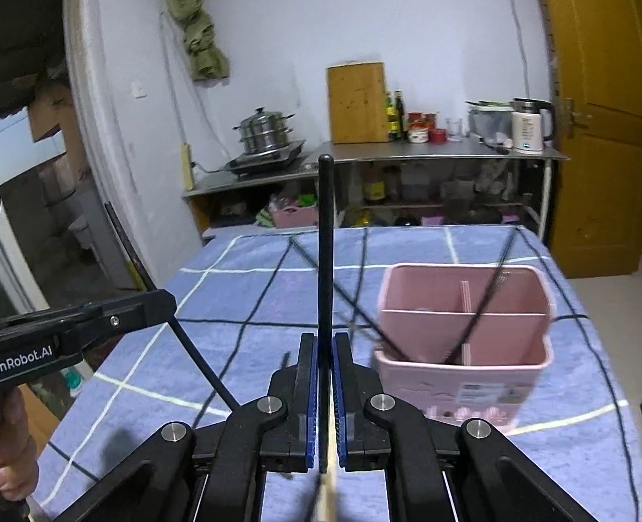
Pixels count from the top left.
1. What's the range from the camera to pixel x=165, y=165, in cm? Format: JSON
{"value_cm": 129.5}
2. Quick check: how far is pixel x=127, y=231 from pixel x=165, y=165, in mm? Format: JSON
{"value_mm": 361}
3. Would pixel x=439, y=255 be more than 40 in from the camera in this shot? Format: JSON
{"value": false}
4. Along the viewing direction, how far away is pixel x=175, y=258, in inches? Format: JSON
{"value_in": 56.3}
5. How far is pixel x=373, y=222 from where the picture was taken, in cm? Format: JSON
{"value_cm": 172.5}
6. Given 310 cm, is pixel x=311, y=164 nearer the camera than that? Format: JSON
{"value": true}
